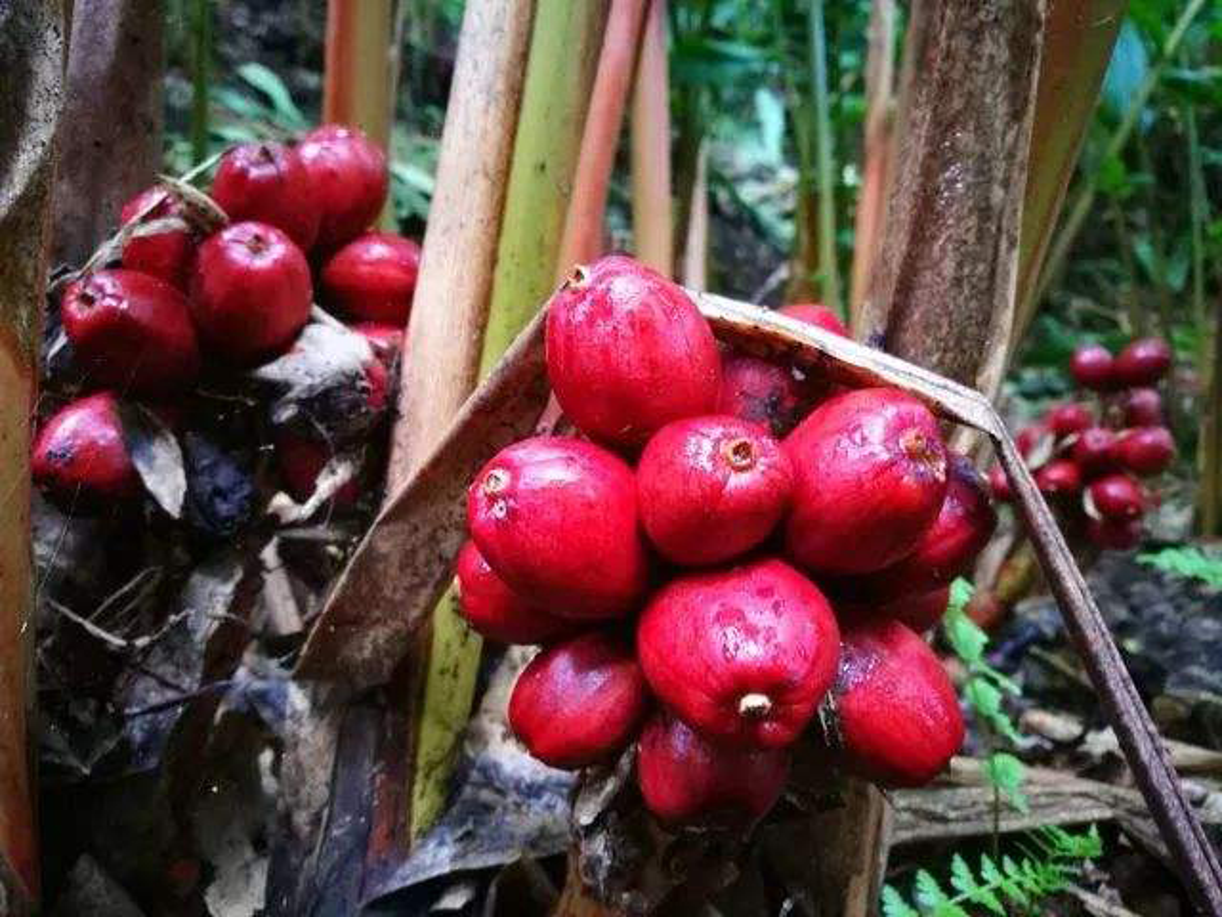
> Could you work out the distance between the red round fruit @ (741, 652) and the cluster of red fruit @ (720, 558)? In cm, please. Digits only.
1.7
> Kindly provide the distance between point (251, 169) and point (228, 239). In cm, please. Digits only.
1.6
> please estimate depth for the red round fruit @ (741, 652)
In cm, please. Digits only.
21.9
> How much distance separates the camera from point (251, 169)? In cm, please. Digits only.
31.1
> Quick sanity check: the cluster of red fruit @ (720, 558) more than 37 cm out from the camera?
no
